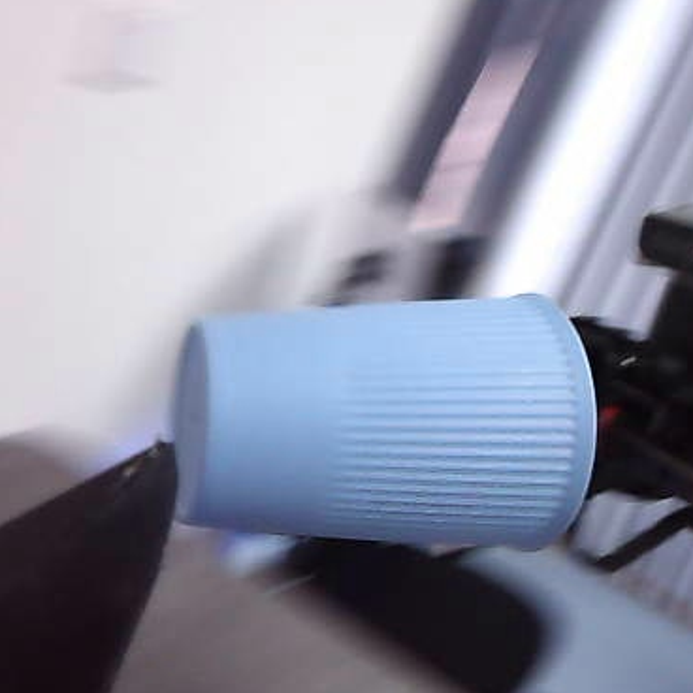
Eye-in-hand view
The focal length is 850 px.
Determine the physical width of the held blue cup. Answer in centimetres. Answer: 7.1 cm.
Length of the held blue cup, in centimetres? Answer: 12.2 cm.
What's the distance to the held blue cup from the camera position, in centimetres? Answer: 23.9 cm.
